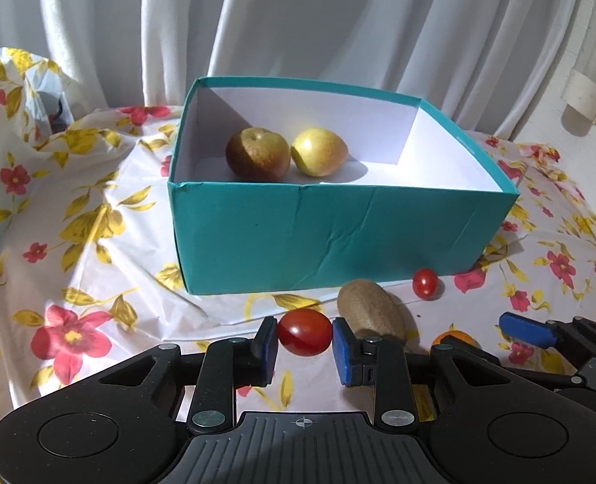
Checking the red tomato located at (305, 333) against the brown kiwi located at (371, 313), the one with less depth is the red tomato.
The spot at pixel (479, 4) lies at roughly 389mm from the camera.
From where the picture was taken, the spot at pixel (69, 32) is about 295mm away.
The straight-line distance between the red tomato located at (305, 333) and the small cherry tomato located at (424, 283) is 178mm.
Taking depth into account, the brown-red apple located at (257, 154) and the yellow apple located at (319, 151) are 76mm apart.
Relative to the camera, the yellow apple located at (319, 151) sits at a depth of 349mm.
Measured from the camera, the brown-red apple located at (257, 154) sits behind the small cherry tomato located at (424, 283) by 42mm.
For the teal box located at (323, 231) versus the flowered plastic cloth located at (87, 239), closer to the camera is the teal box.
